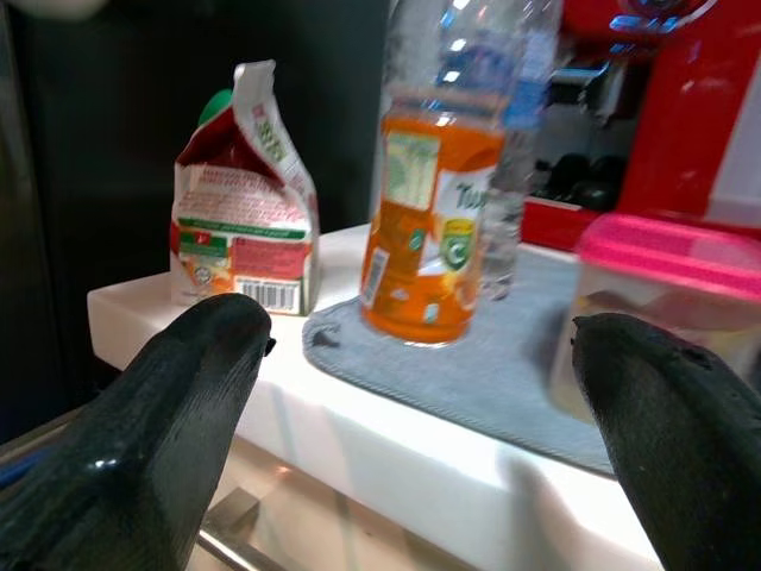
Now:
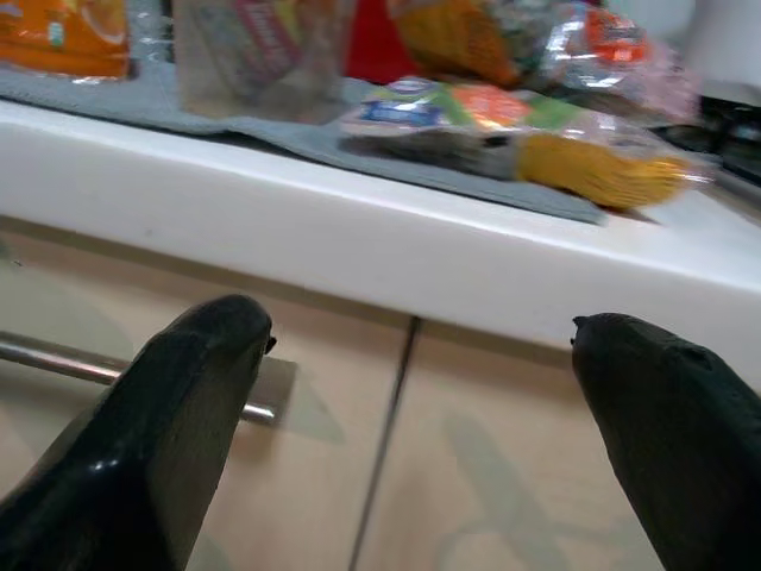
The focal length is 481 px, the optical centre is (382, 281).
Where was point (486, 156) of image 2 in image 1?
out of view
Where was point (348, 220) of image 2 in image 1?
out of view
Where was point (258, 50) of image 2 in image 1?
hidden
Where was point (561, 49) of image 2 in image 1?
out of view
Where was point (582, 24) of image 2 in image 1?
out of view
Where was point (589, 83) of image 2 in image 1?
out of view
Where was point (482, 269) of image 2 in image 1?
out of view
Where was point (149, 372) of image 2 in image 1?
on the gripper
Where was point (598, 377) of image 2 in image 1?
on the gripper
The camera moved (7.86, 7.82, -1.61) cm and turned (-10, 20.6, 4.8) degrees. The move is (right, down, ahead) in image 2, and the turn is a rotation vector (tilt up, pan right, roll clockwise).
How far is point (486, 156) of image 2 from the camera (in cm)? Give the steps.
In image 1: out of view, so can't triangulate
Depth by eye ~ 18.1 cm
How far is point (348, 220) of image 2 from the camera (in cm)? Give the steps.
In image 1: out of view, so can't triangulate
Depth by eye ~ 16.2 cm
